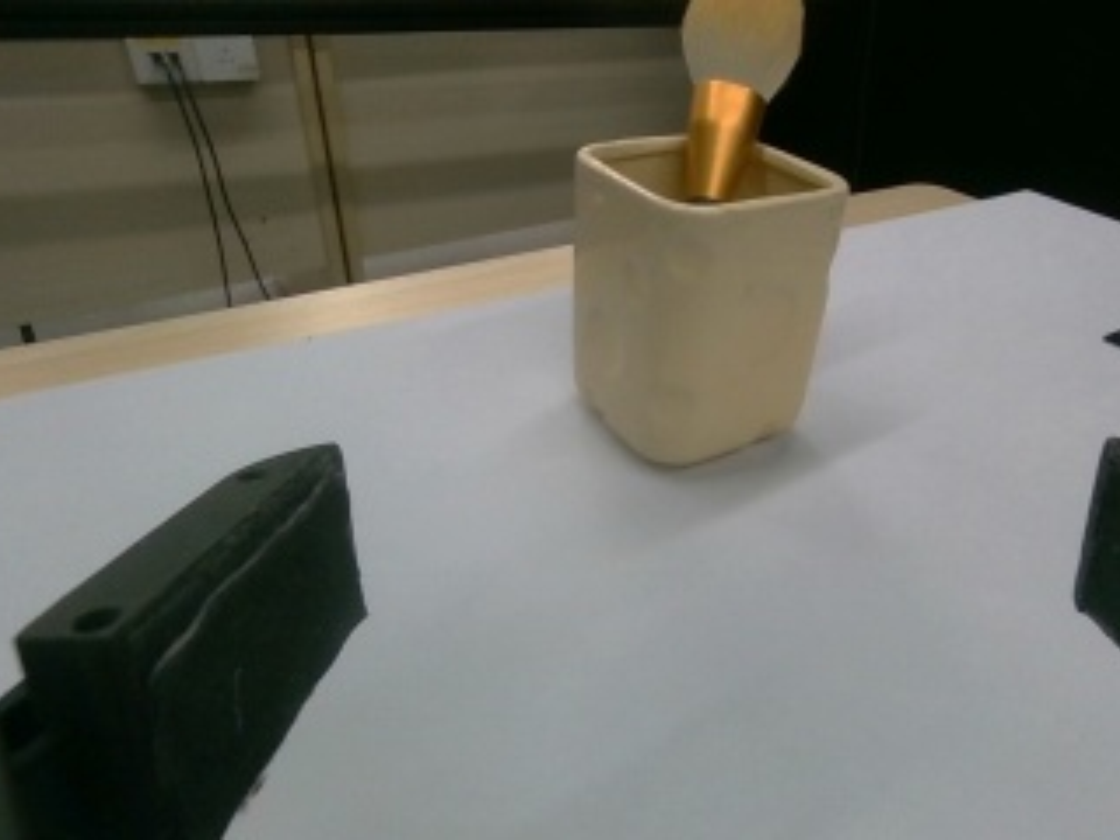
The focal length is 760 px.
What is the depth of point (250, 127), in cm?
123.2
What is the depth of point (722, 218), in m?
0.242
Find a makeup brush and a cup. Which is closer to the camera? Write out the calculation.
Makeup brush: at (736, 78), depth ~ 29.1 cm
Cup: at (698, 274), depth ~ 25.0 cm
Comparison: 25.0 < 29.1
Answer: cup
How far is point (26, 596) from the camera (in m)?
0.233
